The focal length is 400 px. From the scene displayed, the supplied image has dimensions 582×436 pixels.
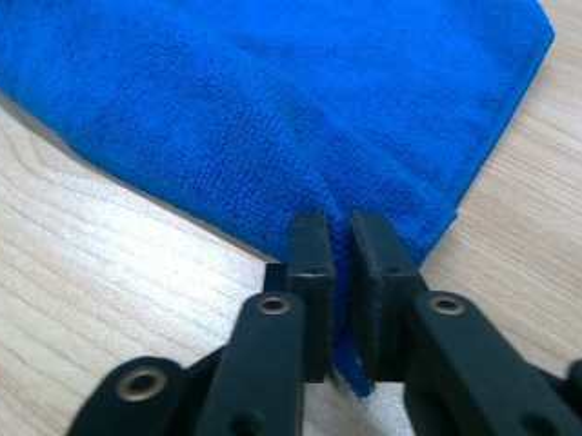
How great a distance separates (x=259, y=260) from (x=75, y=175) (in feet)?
0.231

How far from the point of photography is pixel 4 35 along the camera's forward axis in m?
0.134

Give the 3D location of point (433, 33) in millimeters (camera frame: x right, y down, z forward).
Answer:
(63, -81, 171)

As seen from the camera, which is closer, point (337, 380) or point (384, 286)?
point (384, 286)

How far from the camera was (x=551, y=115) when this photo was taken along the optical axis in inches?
6.07

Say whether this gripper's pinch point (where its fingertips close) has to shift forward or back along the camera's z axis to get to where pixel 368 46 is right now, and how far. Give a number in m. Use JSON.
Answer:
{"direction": "forward", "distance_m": 0.054}

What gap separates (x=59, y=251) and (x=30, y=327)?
2.2cm

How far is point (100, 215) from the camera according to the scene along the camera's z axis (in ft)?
0.405

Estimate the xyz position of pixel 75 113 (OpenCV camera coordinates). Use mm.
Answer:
(-63, -31, 117)

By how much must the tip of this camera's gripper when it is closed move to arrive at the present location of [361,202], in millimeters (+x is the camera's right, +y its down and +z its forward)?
(8, -11, 0)

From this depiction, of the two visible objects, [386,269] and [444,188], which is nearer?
[386,269]

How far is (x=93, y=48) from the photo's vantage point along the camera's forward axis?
126mm

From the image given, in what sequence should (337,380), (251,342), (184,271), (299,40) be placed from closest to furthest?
1. (251,342)
2. (337,380)
3. (184,271)
4. (299,40)

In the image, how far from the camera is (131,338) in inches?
4.13

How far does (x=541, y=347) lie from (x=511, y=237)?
0.114ft

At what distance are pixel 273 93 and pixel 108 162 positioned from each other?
5.2cm

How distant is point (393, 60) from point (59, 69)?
0.123 metres

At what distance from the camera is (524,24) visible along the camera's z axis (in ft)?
0.535

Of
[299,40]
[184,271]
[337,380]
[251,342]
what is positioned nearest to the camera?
[251,342]

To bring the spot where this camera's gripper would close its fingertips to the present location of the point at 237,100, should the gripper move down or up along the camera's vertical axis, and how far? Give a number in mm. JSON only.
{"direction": "up", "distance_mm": 40}

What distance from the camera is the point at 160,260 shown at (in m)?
0.116

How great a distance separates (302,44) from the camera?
16.5 cm

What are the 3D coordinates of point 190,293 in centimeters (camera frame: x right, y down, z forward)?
(-2.8, 2.1, 11.2)

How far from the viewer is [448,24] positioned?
0.572ft

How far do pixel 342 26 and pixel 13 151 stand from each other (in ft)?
0.449

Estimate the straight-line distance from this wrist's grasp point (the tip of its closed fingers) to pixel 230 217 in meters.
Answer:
0.030
